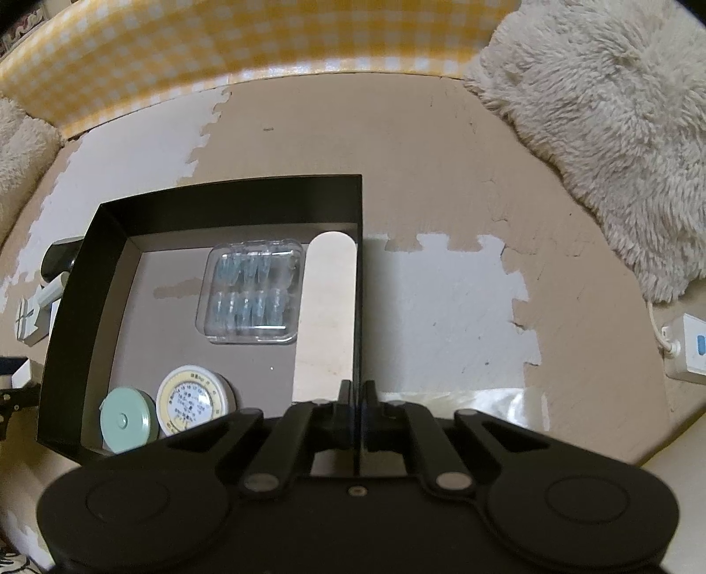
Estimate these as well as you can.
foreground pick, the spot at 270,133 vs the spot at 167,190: spot at 167,190
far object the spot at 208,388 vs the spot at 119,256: spot at 119,256
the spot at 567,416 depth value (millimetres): 187
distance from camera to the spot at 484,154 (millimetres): 288
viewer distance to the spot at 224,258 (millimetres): 225
